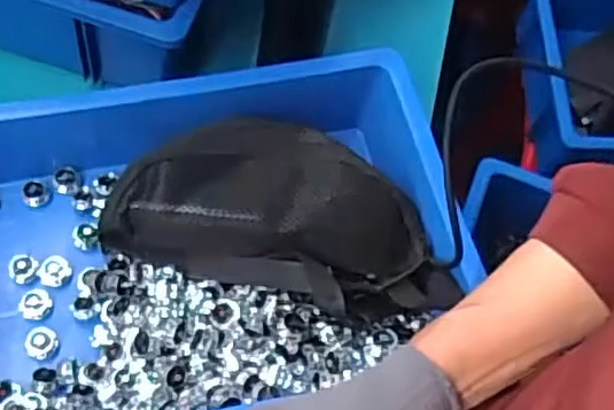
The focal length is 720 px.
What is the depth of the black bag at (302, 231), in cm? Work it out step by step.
Opposite edges: (109, 194), (461, 291)
Actual span ≈ 30.7 cm
Span in the image = √((461 − 109)² + (291 − 194)²) = 365 px
Depth = focal length × actual span ÷ span in the image = 720 × 30.7 ÷ 365 = 60.6 cm
